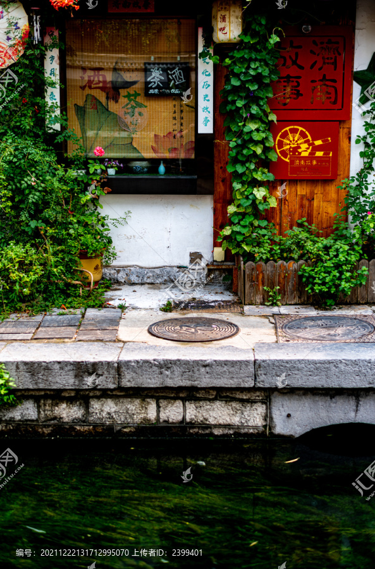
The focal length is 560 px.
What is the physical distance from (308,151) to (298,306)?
193 cm

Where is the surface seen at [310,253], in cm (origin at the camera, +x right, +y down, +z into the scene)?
(140, -35, 632)

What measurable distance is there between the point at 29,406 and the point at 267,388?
2059 millimetres

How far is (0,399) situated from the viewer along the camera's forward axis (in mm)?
4695

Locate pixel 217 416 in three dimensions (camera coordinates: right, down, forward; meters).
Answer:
(0.26, 1.15, 4.81)

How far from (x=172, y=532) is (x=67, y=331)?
237 cm

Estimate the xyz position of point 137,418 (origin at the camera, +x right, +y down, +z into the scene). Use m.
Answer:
(-0.43, 1.16, 4.83)

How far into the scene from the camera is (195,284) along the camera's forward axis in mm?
7316

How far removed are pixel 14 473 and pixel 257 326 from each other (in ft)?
8.65

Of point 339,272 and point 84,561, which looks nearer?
point 84,561

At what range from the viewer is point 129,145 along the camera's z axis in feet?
24.2

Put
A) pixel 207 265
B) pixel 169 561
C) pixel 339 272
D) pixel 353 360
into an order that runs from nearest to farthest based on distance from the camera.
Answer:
1. pixel 169 561
2. pixel 353 360
3. pixel 339 272
4. pixel 207 265

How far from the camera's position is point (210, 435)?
4.83 meters

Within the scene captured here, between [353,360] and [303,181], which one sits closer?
[353,360]

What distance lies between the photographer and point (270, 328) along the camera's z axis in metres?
5.54

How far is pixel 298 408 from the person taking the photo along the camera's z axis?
4.77 meters

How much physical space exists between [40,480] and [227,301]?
3.08 metres

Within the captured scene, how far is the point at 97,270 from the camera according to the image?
23.0ft

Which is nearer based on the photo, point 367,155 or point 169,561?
point 169,561

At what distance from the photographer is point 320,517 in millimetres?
3875

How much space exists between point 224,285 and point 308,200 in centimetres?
151

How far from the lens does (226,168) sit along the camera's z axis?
6.99 metres

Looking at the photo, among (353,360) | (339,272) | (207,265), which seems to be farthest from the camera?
(207,265)
